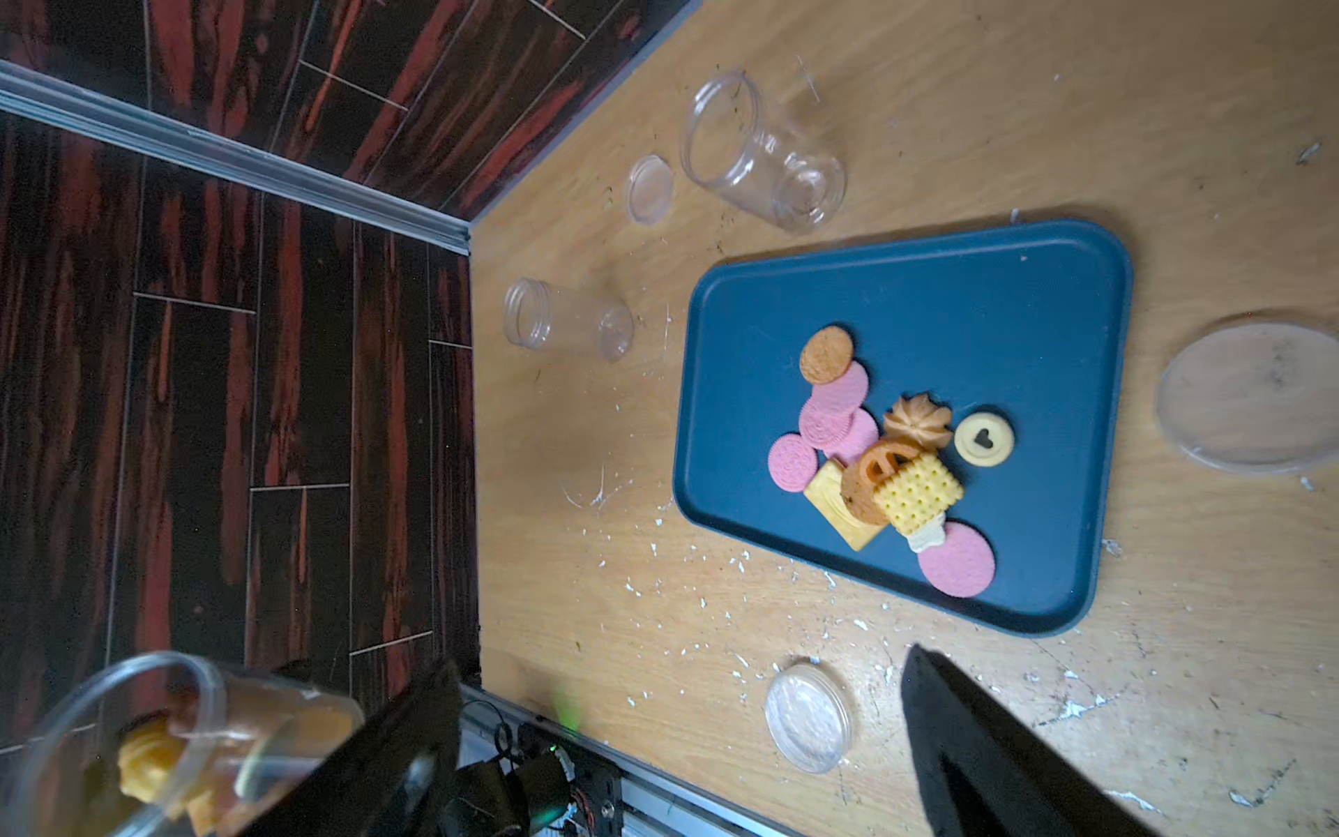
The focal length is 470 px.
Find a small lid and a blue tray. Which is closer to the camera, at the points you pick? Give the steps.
Small lid: pixel (653, 176), depth ≈ 50.5 cm
Blue tray: pixel (987, 318), depth ≈ 28.9 cm
Depths: 28.9 < 50.5
Closer: blue tray
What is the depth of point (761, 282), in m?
0.404
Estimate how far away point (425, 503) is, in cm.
77.4
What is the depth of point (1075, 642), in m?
0.257
